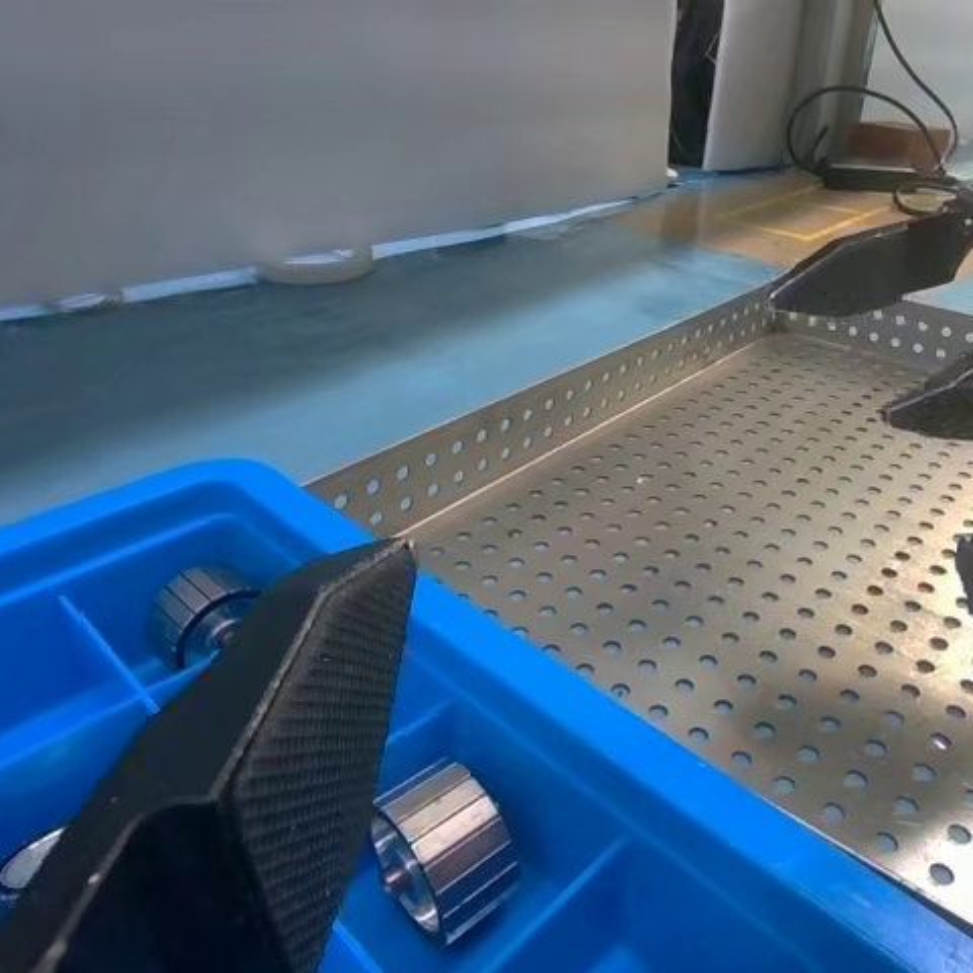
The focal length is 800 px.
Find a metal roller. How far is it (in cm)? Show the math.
Location: (440, 836)
Endpoints: (400, 787), (485, 915)
Size in pixels = √((485 - 400)² + (915 - 787)²) = 154 px
Real size ≈ 3.4 cm
Depth = focal length × real size / size in pixels = 800 × 3.4 / 154 = 17.7 cm
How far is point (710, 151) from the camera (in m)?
1.02
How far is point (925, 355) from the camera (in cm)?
50.4
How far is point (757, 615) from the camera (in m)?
0.29
